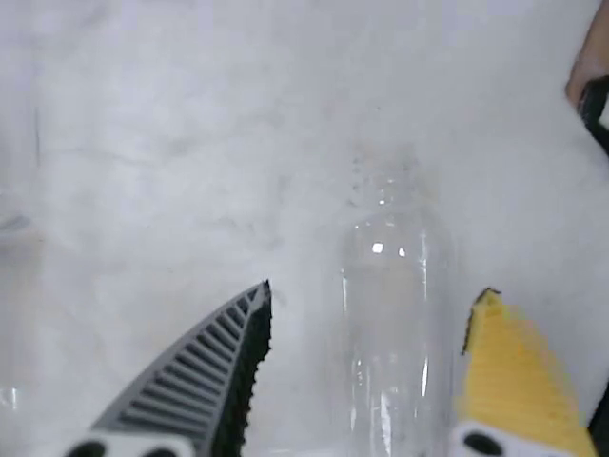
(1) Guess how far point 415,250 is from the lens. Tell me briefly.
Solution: The camera sees point 415,250 at a depth of 154 mm.
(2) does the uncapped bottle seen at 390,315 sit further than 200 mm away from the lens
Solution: No.
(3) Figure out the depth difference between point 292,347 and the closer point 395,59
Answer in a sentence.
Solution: How much farther point 292,347 is than point 395,59 from the camera: 39 mm.
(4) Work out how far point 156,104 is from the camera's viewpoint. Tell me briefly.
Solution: Measured from the camera, point 156,104 is 138 mm away.
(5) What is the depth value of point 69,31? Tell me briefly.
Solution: Judging by eye, point 69,31 is 131 mm from the camera.
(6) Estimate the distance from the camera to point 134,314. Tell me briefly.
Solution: The distance from the camera to point 134,314 is 169 mm.
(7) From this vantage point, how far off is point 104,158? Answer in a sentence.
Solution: From where the picture was taken, point 104,158 is about 146 mm away.
